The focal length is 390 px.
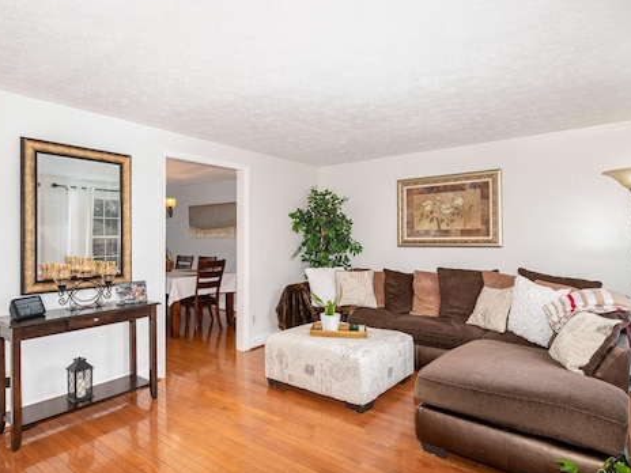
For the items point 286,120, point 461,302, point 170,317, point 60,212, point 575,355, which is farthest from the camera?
point 170,317

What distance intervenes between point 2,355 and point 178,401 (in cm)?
128

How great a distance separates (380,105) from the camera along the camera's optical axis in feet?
10.1

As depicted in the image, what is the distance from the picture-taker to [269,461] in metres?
2.33

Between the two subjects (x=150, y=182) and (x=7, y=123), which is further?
(x=150, y=182)

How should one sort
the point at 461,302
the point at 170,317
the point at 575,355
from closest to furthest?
the point at 575,355
the point at 461,302
the point at 170,317

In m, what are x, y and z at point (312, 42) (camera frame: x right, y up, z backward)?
(-0.02, 1.02, -2.04)

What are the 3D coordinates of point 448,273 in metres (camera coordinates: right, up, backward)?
(1.42, -0.40, -4.40)

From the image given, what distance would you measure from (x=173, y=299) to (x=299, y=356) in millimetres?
2477

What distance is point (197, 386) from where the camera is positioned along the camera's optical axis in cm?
345

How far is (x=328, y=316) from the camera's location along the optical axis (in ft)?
11.6

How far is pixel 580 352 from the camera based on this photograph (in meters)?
2.41

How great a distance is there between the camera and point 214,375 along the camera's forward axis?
3733 millimetres

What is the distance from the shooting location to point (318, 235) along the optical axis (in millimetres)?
5291

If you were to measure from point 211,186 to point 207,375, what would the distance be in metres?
4.48

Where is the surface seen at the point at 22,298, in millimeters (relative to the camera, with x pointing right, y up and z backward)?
(-2005, -422, -2566)

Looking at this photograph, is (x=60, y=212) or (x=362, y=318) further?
(x=362, y=318)

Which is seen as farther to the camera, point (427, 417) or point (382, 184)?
point (382, 184)

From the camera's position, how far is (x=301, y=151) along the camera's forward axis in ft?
15.4

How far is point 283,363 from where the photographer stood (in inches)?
132

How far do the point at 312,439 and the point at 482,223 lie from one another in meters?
3.07

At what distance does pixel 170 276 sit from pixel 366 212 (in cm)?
287

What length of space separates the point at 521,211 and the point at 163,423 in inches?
155
